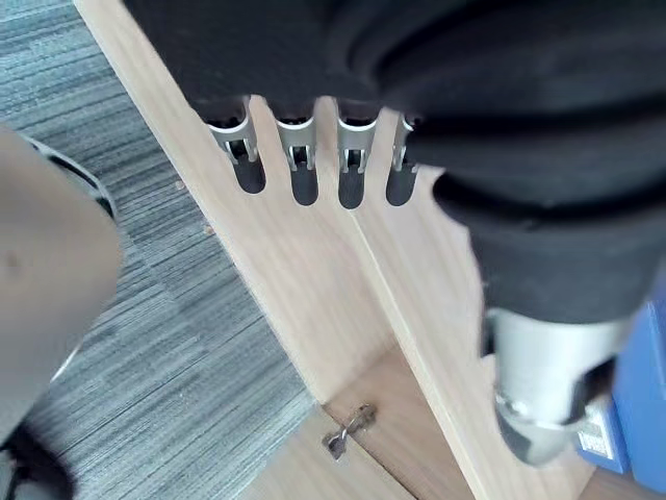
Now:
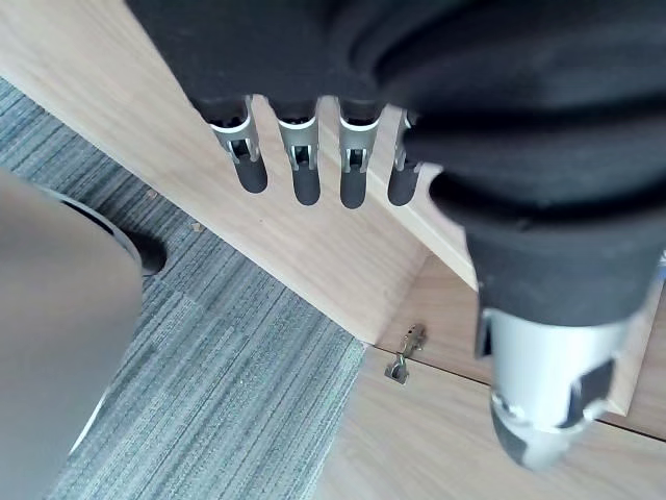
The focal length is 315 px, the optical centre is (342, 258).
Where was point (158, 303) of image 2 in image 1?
[138, 288]
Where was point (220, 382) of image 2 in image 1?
[160, 388]
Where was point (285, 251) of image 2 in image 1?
[278, 286]
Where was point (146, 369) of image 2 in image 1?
[95, 349]
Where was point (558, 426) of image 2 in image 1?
on the gripper
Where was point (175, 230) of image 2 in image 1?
[186, 225]
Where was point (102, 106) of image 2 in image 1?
[171, 97]
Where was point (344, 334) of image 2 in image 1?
[298, 382]
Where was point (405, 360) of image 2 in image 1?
[346, 436]
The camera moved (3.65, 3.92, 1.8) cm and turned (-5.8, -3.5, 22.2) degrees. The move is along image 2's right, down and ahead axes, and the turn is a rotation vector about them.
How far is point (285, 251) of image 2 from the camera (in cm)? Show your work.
Same point in image 1: (278, 286)
Lens distortion: small
With the camera's turn undone = (278, 286) rotated by (5.8, 3.5, -22.2) degrees = (307, 273)
Parallax in x = 307 - 285 = 22 px
Pixels from centre = 307 - 342 = -35 px
Depth = (focal length * move right - pixels from centre * move ahead) / parallax = (315 * 3.65 - (-35) * 1.8) / 22 = (1149.75 - (-63)) / 22 = 1212.75 / 22 = 55.1 cm
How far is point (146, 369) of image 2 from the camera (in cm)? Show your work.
Same point in image 1: (95, 349)
Lens distortion: small
With the camera's turn undone = (95, 349) rotated by (5.8, 3.5, -22.2) degrees = (174, 389)
Parallax in x = 174 - 146 = 28 px
Pixels from centre = 174 - 342 = -168 px
Depth = (focal length * move right - pixels from centre * move ahead) / parallax = (315 * 3.65 - (-168) * 1.8) / 28 = (1149.75 - (-302.4)) / 28 = 1452.15 / 28 = 51.9 cm
